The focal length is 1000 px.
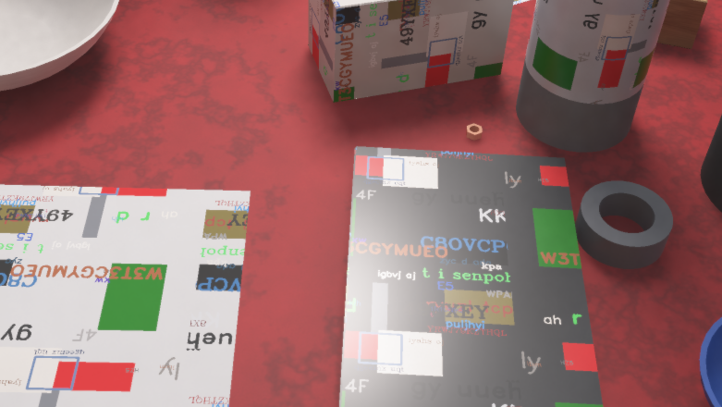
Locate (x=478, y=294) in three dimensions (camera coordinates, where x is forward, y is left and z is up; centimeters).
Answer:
(53.3, -6.2, -4.8)

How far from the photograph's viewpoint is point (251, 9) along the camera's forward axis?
2.397 ft

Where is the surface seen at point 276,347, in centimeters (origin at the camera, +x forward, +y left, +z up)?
(52.2, 4.4, -7.5)

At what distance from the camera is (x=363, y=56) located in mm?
641

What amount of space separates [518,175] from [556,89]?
0.197 feet

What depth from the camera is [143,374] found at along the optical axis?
1.663 ft

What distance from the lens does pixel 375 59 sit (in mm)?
645

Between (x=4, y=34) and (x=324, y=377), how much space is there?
0.355 m

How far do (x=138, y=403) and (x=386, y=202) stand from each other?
18.0 centimetres

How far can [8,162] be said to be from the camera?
1.999 ft

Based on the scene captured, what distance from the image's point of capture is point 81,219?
1.899ft

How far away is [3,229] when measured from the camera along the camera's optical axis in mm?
571

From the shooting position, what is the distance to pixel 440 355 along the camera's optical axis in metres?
0.504

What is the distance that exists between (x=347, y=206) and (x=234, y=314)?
0.102m

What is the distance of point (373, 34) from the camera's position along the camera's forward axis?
63.0 centimetres

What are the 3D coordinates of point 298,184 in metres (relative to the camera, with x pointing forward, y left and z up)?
(0.607, 0.038, 0.011)
